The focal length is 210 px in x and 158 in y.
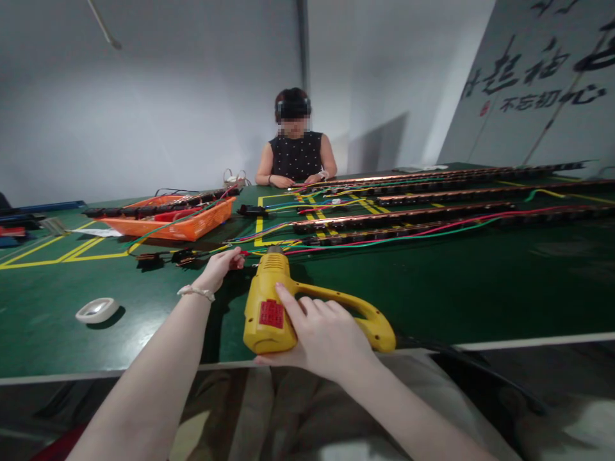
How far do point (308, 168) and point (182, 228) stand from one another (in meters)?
0.978

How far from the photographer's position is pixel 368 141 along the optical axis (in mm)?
2755

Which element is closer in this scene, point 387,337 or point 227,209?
point 387,337

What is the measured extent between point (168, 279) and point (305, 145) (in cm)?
120.5

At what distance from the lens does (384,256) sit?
0.458 metres

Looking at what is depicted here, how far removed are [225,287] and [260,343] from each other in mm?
185

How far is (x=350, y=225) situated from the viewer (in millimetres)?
613

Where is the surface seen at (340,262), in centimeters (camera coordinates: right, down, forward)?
(6.7, 8.9, 44.6)

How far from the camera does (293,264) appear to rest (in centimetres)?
45.0

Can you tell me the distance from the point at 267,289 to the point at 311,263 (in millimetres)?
167

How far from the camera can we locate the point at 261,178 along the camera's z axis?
123.9 centimetres

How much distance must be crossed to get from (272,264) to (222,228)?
391 millimetres

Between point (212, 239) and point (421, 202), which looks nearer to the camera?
point (212, 239)

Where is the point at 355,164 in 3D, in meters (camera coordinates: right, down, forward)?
(0.622, -1.167, 2.874)

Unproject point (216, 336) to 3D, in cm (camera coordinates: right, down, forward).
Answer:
(-13.2, 20.7, 28.2)

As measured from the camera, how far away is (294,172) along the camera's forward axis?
128.4 cm

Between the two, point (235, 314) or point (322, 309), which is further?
point (235, 314)

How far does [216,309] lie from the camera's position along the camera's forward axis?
32.6 centimetres

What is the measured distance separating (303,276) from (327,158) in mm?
1119

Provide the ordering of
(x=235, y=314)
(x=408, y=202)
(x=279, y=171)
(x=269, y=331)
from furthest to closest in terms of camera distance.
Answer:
(x=279, y=171) → (x=408, y=202) → (x=235, y=314) → (x=269, y=331)

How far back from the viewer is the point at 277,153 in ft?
4.044

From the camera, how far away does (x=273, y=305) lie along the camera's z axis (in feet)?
0.828

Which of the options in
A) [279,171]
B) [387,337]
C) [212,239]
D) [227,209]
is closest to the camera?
[387,337]
